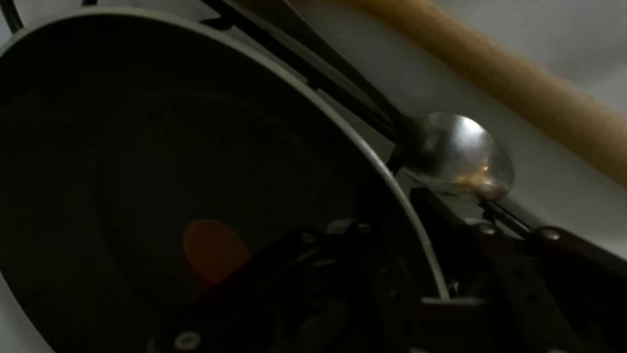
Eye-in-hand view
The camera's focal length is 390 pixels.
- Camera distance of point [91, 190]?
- approx. 9.6 inches
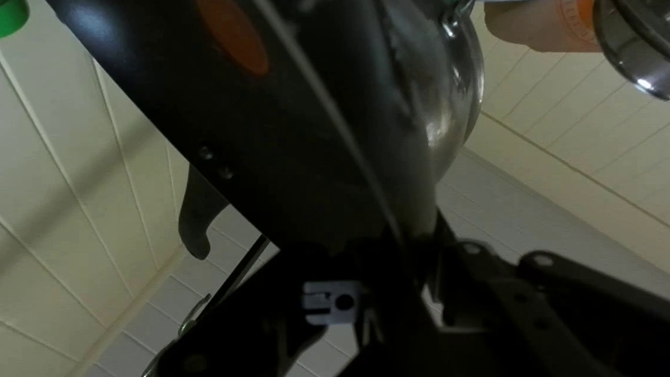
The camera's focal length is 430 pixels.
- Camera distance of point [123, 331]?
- approx. 40.6 inches
